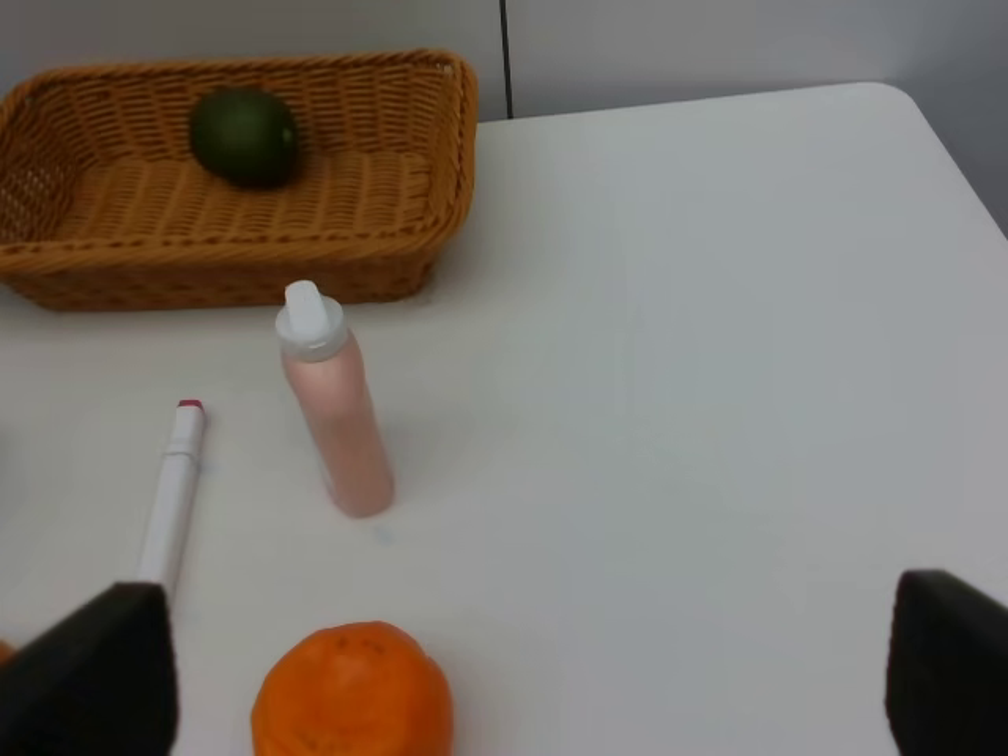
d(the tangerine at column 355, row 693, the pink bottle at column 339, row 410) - 108 millimetres
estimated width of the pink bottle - 28 millimetres
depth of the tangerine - 338 millimetres
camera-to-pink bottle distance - 378 millimetres
